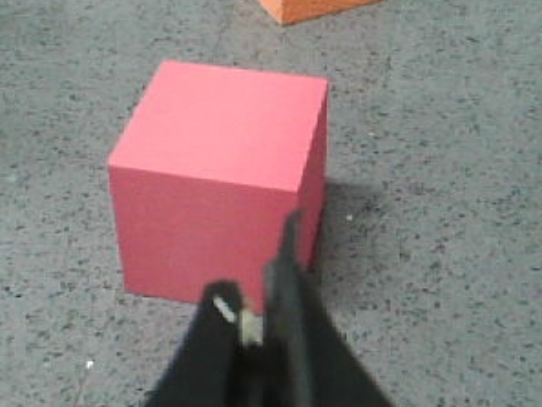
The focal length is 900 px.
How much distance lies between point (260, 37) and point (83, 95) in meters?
0.10

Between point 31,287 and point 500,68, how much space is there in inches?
9.28

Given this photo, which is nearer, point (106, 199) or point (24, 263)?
point (24, 263)

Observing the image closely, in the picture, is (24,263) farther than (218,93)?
Yes

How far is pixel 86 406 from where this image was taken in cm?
28.8

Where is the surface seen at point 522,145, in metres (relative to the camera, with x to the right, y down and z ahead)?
(0.105, -0.025, 0.379)

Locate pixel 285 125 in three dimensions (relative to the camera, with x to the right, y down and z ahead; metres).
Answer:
(0.005, -0.026, 0.295)

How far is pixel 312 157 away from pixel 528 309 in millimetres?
91

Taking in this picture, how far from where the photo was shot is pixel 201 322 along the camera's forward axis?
4.00 inches

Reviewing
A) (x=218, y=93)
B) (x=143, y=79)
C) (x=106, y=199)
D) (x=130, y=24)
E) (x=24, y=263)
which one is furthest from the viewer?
(x=130, y=24)

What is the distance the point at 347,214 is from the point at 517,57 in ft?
0.46

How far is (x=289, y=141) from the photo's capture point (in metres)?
0.29

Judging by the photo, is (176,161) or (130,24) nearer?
(176,161)

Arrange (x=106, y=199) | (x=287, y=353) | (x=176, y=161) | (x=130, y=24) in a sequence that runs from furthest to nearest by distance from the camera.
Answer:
(x=130, y=24) > (x=106, y=199) > (x=176, y=161) > (x=287, y=353)

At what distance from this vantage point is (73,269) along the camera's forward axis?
329 mm

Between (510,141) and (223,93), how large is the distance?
0.14 m

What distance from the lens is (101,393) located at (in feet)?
0.95

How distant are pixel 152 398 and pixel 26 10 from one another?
413 millimetres

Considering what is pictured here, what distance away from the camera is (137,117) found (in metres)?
0.30

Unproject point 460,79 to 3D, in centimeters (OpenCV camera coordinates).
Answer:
(8.8, -5.7, 41.6)

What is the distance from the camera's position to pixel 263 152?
0.934 ft

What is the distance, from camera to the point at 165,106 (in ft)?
0.99

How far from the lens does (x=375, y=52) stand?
0.43 meters
